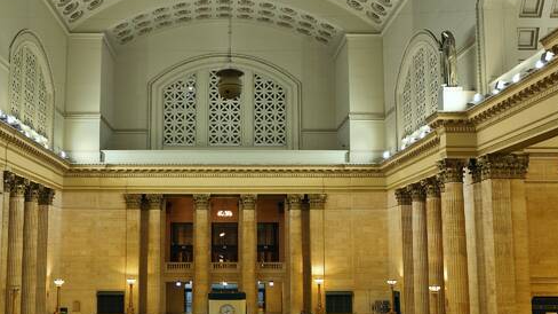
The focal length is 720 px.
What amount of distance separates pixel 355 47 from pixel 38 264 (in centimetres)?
1737

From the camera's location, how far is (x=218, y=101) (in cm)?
3713

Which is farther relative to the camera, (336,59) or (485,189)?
(336,59)

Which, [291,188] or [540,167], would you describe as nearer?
[540,167]

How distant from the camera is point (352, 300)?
3393 centimetres

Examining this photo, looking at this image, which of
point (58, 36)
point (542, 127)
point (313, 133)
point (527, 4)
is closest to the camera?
point (542, 127)

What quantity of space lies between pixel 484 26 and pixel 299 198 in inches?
590

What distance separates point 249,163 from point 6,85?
13.3m

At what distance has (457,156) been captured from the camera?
880 inches

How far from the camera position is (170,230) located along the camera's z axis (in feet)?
131

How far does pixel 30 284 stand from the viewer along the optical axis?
88.7 ft

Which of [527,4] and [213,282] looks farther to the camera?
[213,282]

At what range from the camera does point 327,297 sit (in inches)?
1334

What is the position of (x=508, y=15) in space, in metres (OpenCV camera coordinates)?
(6.72, -4.16, 21.82)

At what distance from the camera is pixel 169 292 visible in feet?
125

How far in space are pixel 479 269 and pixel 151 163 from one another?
17.1 meters

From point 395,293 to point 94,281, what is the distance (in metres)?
13.7

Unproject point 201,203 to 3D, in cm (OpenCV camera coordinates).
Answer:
(-371, 222, 3459)

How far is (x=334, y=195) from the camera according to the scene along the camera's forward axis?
34.5m

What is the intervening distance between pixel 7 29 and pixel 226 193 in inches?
545

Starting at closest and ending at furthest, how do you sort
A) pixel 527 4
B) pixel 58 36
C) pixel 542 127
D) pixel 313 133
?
pixel 542 127 < pixel 527 4 < pixel 58 36 < pixel 313 133

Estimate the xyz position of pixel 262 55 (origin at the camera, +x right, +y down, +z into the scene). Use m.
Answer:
(-0.87, -5.24, 37.52)

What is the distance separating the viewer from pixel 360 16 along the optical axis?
34213mm
